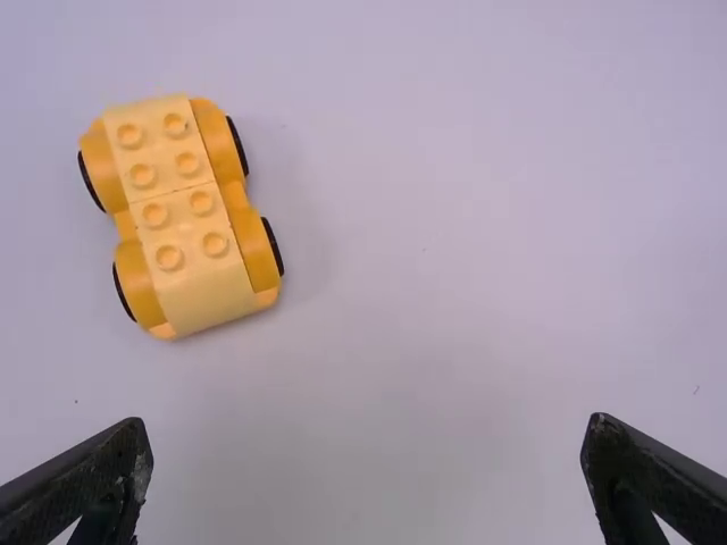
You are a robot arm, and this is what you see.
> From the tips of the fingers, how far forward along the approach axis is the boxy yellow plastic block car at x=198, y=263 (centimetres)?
7.4 cm
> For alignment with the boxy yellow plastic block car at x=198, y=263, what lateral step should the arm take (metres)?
left by 0.060 m
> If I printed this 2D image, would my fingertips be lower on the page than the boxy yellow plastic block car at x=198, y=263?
yes
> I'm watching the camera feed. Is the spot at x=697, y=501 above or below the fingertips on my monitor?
below
